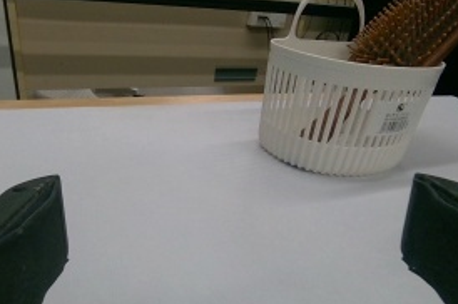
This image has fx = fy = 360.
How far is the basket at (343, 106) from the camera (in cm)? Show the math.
Physical size ≈ 14.3 cm
Edges: (270, 52), (418, 120)
Apparent size = √((418 - 270)² + (120 - 52)²) = 163 px
Depth = focal length × physical size / apparent size = 360 × 14.3 / 163 = 31.6 cm
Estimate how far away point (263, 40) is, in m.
1.612
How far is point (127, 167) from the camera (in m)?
0.306
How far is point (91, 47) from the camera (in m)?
1.363
